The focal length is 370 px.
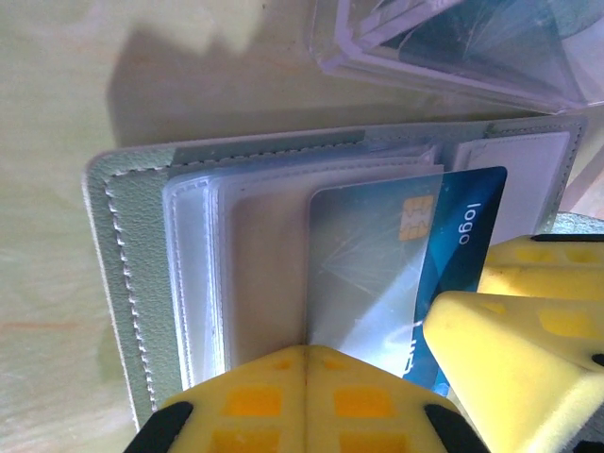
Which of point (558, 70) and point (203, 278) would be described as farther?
point (558, 70)

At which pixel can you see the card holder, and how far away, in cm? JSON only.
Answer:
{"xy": [123, 283], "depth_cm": 7.0}

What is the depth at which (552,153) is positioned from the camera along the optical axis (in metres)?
0.134

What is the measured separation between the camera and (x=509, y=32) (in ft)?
0.332

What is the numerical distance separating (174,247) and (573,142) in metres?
0.150

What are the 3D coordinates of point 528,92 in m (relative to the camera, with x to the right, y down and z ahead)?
(0.072, -0.042, 0.117)

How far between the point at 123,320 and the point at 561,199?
0.165 metres

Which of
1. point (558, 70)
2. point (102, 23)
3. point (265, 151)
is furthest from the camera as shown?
point (558, 70)

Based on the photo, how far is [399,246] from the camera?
0.298ft

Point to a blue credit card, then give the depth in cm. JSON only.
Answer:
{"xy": [453, 226], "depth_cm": 9.3}

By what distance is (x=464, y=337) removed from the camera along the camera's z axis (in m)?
0.090

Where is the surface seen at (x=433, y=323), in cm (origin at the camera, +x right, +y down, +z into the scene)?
(3.5, 2.6, 9.9)

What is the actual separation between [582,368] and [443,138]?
0.203 feet

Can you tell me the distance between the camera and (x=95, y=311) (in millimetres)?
72

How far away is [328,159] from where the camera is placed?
0.078 meters

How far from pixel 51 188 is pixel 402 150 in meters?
0.074

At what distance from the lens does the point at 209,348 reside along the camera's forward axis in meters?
0.080

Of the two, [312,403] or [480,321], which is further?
[480,321]

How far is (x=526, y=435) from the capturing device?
0.250 feet
